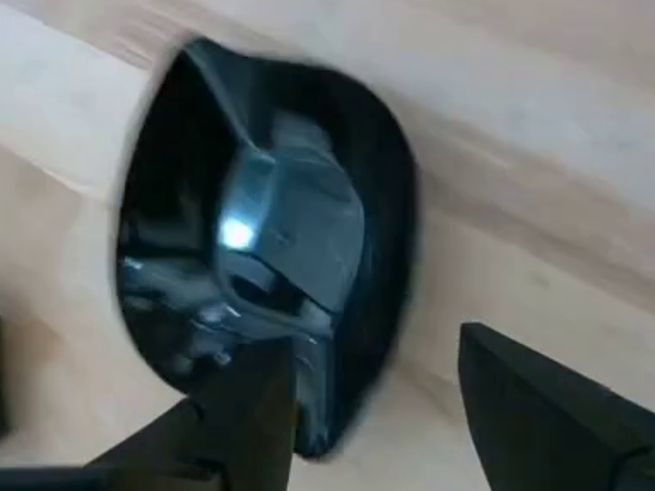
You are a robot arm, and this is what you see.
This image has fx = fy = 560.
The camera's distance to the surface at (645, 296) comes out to thirteen centimetres.
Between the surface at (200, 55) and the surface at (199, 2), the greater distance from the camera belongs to the surface at (199, 2).
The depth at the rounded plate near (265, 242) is fourteen centimetres.
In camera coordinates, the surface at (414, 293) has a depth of fifteen centimetres.
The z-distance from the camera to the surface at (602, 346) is thirteen centimetres.
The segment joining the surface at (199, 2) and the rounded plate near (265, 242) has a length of nine centimetres.
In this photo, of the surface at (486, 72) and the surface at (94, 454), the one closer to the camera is the surface at (486, 72).
